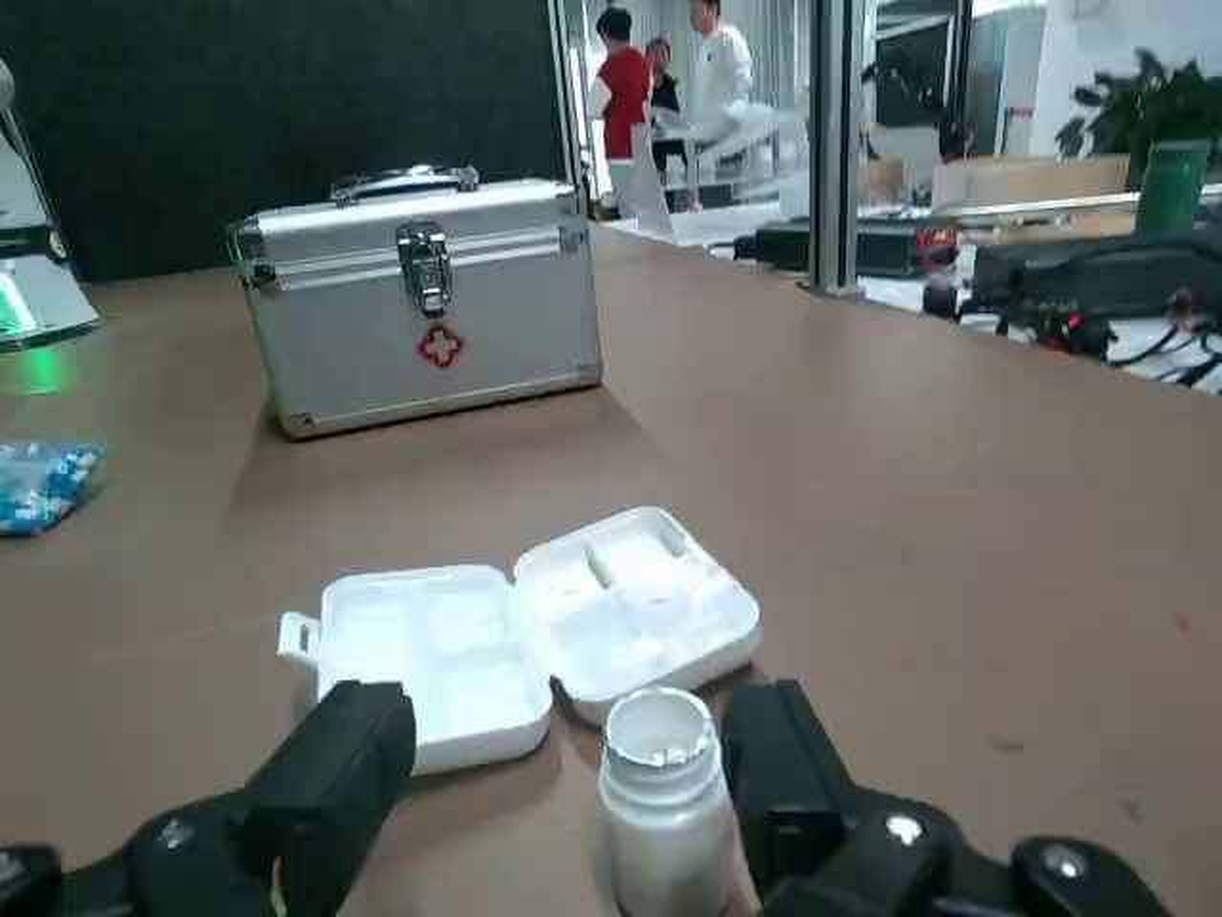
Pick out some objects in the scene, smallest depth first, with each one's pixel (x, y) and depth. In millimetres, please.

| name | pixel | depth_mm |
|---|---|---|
| white plastic bottle | [663, 791] | 169 |
| white pill box | [608, 610] | 285 |
| blue plastic packet | [41, 482] | 453 |
| silver first aid case | [365, 312] | 524 |
| green cup | [1175, 176] | 784 |
| cardboard box | [1001, 180] | 1199 |
| cardboard box | [881, 182] | 1642 |
| green potted plant | [1140, 109] | 2979 |

